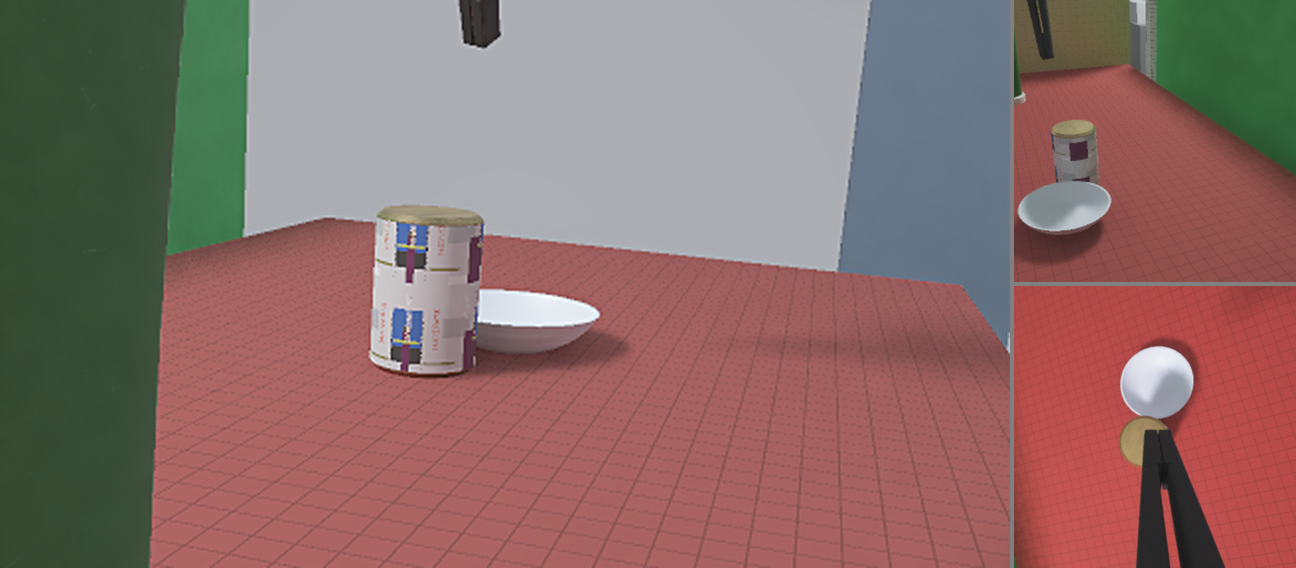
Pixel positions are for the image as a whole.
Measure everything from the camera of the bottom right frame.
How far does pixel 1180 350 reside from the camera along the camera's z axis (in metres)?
0.353

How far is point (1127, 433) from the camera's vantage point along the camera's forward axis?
9.68 inches

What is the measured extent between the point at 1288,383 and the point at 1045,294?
544 millimetres

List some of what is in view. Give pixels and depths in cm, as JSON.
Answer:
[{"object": "bowl", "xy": [1156, 382], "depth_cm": 35.1}, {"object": "can", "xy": [1136, 437], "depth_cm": 24.5}]

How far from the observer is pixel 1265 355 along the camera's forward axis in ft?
1.109

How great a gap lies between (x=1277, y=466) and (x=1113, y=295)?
18.42 inches

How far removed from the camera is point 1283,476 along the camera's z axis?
1.080ft

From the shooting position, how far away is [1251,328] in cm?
34.2

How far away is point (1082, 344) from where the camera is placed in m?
0.374

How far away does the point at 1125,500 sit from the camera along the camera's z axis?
35.4 centimetres

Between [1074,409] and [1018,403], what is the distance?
144mm

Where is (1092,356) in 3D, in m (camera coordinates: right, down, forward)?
(-0.136, -0.152, 0.371)

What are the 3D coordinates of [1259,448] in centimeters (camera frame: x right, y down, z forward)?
(18.6, 3.9, 33.4)

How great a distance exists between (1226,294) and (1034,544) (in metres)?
0.657

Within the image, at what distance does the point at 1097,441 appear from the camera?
364 mm
